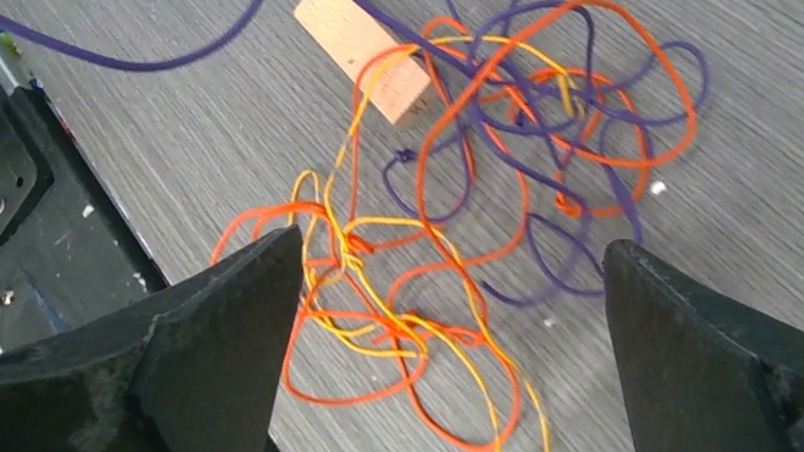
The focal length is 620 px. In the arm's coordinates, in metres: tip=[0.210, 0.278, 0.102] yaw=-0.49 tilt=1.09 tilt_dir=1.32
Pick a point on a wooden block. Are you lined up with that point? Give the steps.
Wooden block: at (345, 32)
Where the gripper would land if it went straight down: (551, 260)
Offset right in the image ≈ -0.082 m
Offset up in the image ≈ 0.094 m
Image right, in the arm's axes = (cos(yaw), sin(yaw)) = (cos(-0.49), sin(-0.49)) = (0.882, -0.471)
Image up, in the arm's axes = (-sin(yaw), cos(yaw)) = (0.471, 0.882)
Move = offset right × image right + offset up × image up = -0.082 × (0.882, -0.471) + 0.094 × (0.471, 0.882) = (-0.028, 0.122) m
Target = tip + move = (0.210, 0.278) + (-0.028, 0.122) = (0.182, 0.400) m
Length of the move = √((-0.028)² + 0.122²) = 0.125 m
Lined up (within 0.02 m)? 0.125 ≥ 0.02, so no
